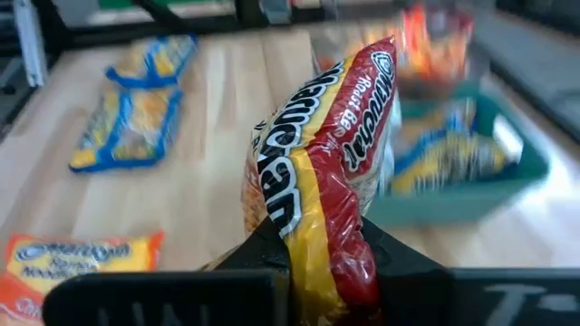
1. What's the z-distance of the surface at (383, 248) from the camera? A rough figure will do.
7 centimetres.
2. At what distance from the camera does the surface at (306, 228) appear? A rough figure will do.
7 centimetres.
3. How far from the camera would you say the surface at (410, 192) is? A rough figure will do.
28 centimetres.
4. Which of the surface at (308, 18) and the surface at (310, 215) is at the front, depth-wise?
The surface at (310, 215).
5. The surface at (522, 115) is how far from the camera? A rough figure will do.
39 centimetres.
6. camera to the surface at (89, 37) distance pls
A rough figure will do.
56 centimetres.
